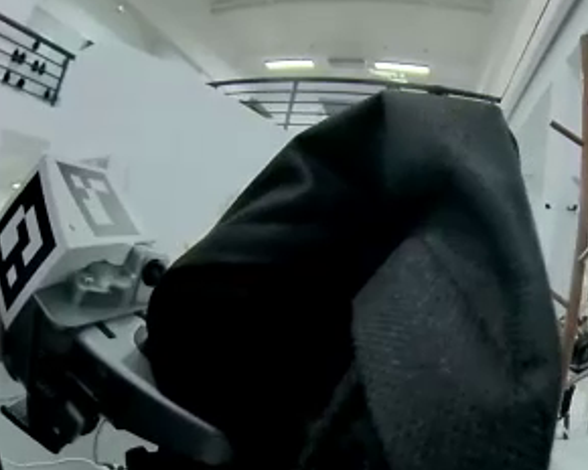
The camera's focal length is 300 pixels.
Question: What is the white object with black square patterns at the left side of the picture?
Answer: It is a white cube with black-and-white printed markers on its faces, attached to a device.

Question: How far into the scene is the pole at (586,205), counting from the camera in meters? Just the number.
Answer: 0.48

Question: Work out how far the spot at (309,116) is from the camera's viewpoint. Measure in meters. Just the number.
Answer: 4.55

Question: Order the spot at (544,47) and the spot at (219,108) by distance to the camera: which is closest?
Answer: spot at (544,47)

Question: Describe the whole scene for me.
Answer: A large piece of dark fabric fills much of the view, held up in a room with white walls. A device carrying a cube with printed markers is on the left, and a wooden stand with pegs is on the right. Behind the fabric are a metal railing and lit ceiling lights.

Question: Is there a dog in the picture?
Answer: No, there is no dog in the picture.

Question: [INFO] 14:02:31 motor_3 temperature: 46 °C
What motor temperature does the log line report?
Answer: The log line reports a motor temperature of 46 °C.

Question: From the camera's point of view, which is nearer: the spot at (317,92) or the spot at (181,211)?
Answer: spot at (181,211)

